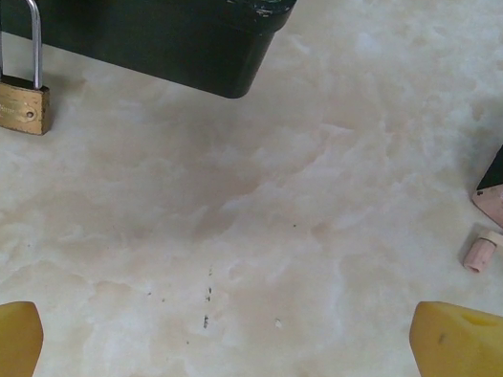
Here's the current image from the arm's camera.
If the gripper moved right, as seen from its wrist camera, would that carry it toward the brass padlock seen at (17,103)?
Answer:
no
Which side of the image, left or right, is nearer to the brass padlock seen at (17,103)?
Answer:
left
